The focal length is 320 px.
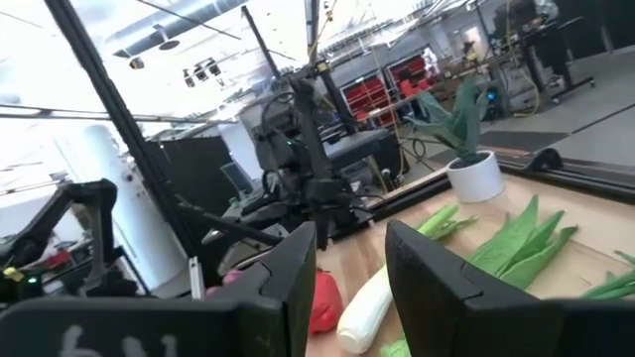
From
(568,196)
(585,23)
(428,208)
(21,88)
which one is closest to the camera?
(568,196)

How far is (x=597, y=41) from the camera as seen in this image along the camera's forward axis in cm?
446.8

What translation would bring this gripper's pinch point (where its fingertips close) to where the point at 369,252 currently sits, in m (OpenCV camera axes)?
(0.087, 0.130, 0.534)

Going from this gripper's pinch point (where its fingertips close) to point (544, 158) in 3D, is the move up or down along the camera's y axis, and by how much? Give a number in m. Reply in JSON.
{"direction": "up", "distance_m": 0.059}

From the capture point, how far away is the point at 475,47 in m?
5.03

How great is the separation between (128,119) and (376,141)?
2.771ft

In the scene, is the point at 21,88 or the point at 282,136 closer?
the point at 282,136

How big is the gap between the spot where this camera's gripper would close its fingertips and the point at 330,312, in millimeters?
383

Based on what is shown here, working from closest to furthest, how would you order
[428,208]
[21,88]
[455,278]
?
[455,278] → [428,208] → [21,88]

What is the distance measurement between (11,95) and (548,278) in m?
4.57

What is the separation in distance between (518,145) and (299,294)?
13.698 ft

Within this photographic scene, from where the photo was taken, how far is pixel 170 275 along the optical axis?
4.73m

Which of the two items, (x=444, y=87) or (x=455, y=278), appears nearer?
(x=455, y=278)

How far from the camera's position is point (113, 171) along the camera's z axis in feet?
13.58

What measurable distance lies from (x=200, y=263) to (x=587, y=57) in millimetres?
5932

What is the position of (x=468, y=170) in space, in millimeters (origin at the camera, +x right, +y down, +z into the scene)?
(292, -18, 628)

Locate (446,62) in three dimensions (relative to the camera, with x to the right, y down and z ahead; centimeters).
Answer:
(205.3, -189.5, 517.1)

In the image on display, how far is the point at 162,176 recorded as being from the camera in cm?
74.4

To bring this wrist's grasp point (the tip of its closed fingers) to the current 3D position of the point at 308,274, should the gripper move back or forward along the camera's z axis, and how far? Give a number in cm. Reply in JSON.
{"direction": "back", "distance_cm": 2.5}

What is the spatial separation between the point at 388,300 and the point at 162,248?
16.540 feet

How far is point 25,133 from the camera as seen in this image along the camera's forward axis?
3.53 m

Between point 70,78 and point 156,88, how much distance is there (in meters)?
0.94

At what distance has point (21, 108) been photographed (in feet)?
10.80

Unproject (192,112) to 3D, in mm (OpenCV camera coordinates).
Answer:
(-1825, -945, 4516)

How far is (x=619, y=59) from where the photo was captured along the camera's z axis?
15.556 ft

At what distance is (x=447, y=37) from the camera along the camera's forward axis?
5088 mm

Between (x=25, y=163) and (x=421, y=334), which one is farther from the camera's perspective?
(x=25, y=163)
